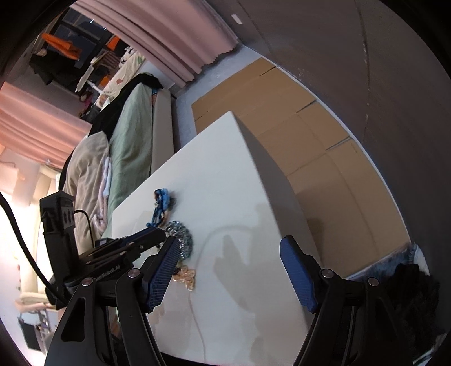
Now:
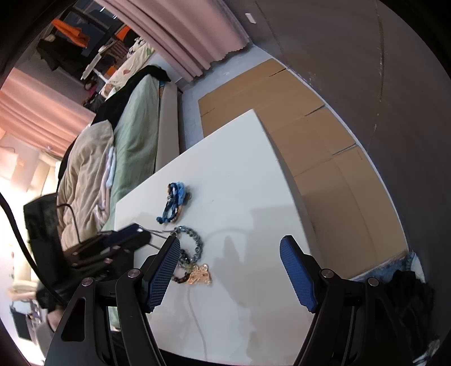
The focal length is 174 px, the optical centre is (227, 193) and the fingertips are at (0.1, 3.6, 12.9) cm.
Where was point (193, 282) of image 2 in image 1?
[185, 283]
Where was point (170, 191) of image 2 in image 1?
[157, 197]
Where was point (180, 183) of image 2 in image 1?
[164, 189]
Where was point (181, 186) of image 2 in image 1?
[165, 192]
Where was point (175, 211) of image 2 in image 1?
[161, 217]
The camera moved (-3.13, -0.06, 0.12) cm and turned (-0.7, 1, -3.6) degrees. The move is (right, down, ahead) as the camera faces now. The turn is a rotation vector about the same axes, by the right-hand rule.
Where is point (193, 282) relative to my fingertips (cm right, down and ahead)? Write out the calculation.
Same point in image 1: (185, 283)
Lens distortion: too large to triangulate
Estimated depth ≈ 22.2 cm
Right of the camera ≈ -4.9 cm
Down from the camera ≈ 12.6 cm
Offset = (right, down, depth) − fingertips = (-4.9, 12.6, 22.2) − (0.1, 3.6, 12.9) = (-5.0, 9.0, 9.3) cm
Is that point where the fingertips would close? no
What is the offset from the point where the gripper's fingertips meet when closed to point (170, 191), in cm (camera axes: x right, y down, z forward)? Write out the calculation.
Same point in image 1: (157, 197)
Lens distortion: too large to triangulate
Estimated depth ≈ 28.3 cm
Right of the camera ≈ -9.6 cm
Down from the camera ≈ -0.4 cm
Offset = (right, down, depth) − fingertips = (-9.6, -0.4, 28.3) − (0.1, 3.6, 12.9) = (-9.7, -4.0, 15.4) cm
Is that point where the fingertips would close? no
